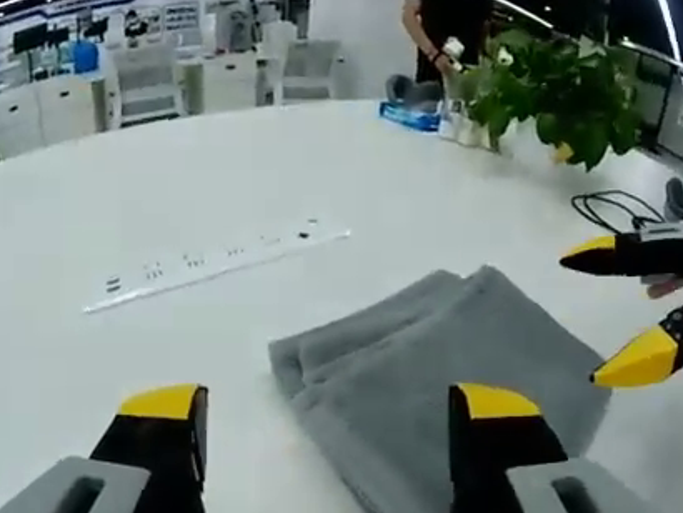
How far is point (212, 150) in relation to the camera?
575mm

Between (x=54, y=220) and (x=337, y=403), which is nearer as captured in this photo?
(x=337, y=403)

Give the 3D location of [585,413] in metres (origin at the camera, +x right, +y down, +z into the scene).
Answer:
(0.170, 0.115, 0.186)

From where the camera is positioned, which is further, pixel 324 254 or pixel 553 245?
pixel 553 245

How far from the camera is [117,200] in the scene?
0.410m

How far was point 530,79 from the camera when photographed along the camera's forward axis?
0.508 metres

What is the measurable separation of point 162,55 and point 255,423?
255.4cm

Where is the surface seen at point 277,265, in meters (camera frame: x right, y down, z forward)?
(-0.061, 0.009, 0.333)

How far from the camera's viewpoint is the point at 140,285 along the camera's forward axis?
11.34 inches

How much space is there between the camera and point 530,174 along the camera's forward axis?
625mm

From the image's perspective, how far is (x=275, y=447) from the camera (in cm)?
18.8

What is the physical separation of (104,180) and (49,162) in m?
0.239

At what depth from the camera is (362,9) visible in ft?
8.590

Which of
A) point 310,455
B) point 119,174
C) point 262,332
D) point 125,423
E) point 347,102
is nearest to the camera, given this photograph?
point 125,423

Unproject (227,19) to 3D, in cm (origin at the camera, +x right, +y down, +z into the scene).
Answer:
(-108.7, -219.9, 264.3)

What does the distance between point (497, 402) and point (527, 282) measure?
0.289 meters

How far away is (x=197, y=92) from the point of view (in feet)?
7.137

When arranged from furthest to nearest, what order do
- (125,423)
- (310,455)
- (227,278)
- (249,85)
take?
(249,85) > (227,278) > (310,455) > (125,423)

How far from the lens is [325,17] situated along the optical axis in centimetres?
299.7

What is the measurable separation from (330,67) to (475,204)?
2491mm

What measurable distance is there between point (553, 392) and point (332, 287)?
0.205 metres

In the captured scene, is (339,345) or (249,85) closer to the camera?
(339,345)

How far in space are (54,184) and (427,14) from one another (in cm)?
150.4
